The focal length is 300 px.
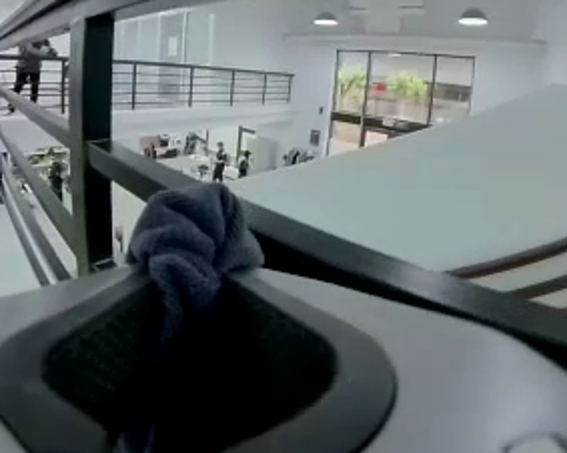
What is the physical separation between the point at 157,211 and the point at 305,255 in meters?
0.092

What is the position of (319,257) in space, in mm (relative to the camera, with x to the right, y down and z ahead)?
(19, 16, 168)

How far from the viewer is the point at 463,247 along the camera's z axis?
1.478 meters

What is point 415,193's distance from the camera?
1.532 m

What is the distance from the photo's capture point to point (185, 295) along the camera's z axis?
0.100 metres

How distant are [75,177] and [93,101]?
0.105 meters

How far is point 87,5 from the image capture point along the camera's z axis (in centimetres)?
20.9

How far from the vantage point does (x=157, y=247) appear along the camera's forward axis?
0.099 metres

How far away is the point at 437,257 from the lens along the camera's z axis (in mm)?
1561

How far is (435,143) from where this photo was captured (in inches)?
55.36

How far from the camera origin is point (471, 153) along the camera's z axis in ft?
4.369

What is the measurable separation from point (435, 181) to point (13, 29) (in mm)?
1721

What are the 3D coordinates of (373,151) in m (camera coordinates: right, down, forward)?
(0.479, -0.367, 1.582)

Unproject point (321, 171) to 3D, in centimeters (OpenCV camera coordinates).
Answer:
(22.6, -30.8, 178.2)

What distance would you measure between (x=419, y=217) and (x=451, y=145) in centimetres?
37.9

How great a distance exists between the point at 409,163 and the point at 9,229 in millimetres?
1931

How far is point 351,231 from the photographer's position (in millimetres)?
1792
